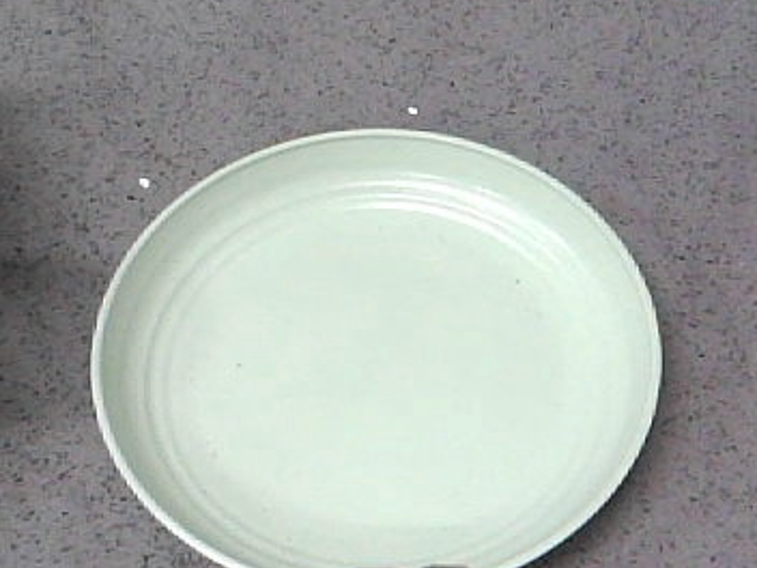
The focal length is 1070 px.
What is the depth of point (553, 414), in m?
0.373
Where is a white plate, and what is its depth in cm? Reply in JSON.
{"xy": [377, 349], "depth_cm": 39.0}
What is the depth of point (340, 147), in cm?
42.1
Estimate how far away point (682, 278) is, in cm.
42.1
